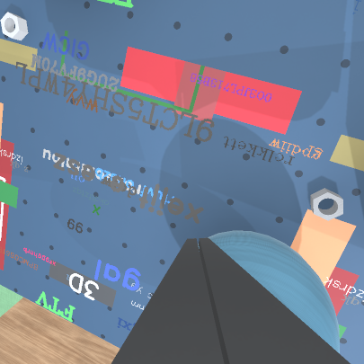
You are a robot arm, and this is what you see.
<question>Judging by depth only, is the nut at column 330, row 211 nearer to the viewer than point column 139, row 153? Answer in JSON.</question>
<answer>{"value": true}</answer>
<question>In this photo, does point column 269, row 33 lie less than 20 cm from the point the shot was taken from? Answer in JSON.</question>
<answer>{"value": true}</answer>
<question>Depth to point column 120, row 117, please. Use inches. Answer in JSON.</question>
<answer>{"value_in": 5.9}</answer>
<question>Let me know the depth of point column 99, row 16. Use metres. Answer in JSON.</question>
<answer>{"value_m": 0.136}</answer>
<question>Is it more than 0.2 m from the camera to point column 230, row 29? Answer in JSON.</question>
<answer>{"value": false}</answer>
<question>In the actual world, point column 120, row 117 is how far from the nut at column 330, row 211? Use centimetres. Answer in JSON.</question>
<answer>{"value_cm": 12.4}</answer>
